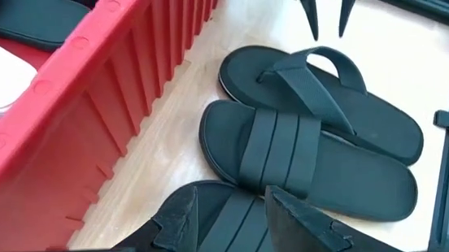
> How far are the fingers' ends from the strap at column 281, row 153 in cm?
18 centimeters
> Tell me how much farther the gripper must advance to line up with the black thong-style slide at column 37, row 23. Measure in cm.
28 centimeters
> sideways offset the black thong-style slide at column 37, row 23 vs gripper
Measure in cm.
left 24 centimeters
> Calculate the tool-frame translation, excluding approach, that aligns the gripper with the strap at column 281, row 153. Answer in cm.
right 7 centimeters / down 4 centimeters
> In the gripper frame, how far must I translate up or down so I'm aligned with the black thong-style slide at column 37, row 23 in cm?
up 9 centimeters
